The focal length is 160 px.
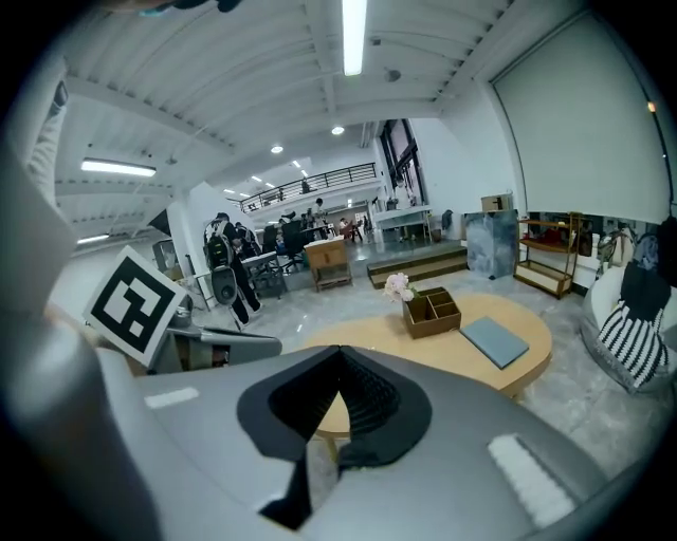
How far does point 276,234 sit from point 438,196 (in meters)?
3.481

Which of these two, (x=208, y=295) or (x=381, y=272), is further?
(x=208, y=295)

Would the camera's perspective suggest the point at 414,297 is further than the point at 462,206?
No

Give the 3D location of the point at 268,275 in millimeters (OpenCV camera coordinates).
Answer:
(-1259, 124, 2671)

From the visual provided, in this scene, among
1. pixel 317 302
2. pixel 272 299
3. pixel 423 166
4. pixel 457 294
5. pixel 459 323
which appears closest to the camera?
pixel 459 323

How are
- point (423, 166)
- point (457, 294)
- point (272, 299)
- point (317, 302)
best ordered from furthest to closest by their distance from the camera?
point (423, 166), point (272, 299), point (317, 302), point (457, 294)

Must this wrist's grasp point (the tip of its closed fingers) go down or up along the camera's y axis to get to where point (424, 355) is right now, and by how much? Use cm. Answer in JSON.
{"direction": "down", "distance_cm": 23.0}

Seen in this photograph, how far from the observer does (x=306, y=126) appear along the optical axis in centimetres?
200.7

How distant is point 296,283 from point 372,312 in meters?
1.664

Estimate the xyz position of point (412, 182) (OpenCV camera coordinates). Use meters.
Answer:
(2.187, -2.607, 4.252)

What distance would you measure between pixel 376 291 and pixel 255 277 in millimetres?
2115

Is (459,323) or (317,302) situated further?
(317,302)

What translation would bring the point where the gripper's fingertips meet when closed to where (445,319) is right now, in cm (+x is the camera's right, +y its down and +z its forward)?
(38.5, 13.0, 38.7)

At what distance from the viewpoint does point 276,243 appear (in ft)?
10.374

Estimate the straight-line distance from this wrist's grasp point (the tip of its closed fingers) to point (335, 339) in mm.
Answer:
587

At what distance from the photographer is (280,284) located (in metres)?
2.761

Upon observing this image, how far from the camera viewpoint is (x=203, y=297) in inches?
108.75

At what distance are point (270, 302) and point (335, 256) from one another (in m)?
1.335

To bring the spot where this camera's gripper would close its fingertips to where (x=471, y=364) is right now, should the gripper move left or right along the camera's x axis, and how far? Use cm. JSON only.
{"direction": "right", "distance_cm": 39.0}

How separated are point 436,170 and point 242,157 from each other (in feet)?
12.091

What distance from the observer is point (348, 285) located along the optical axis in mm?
2414

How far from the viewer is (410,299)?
54.1 cm

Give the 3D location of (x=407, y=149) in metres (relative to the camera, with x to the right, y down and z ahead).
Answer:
(1.964, -3.435, 3.780)

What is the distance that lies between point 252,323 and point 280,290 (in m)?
0.945

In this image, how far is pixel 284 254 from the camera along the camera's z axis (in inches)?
124.79

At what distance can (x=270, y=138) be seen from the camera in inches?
82.29

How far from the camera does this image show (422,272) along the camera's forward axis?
1.999m
